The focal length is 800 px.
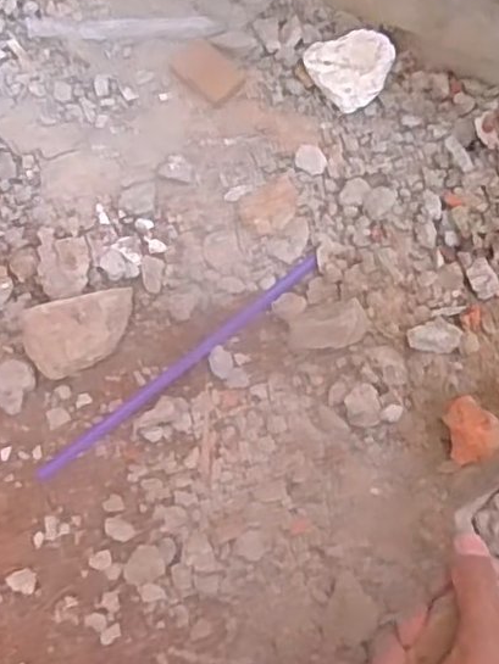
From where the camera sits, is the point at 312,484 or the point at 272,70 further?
the point at 272,70

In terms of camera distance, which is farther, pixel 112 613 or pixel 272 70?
pixel 272 70

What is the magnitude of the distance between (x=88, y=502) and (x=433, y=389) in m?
0.25

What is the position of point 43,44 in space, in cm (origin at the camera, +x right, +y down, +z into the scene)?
(-16.8, -23.4, 63.3)

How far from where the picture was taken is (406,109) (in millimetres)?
598

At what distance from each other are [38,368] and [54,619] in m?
0.17

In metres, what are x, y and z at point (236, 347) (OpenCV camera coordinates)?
(-0.009, 0.011, 0.594)

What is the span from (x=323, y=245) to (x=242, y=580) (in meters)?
0.24

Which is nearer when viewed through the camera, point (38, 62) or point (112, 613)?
point (112, 613)

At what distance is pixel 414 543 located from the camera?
54.7 cm

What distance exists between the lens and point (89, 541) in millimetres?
568

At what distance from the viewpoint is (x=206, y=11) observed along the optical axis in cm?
63.1

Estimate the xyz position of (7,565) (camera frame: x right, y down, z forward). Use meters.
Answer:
(-0.162, 0.156, 0.565)

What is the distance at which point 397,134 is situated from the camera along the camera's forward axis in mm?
601

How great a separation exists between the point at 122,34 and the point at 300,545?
0.42 metres

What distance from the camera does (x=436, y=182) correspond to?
23.14 inches

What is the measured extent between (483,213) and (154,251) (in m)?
0.25

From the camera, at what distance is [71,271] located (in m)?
0.60

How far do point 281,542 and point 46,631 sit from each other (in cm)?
16.3

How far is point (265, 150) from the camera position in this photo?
60.9 centimetres

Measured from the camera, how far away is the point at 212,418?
0.59 meters
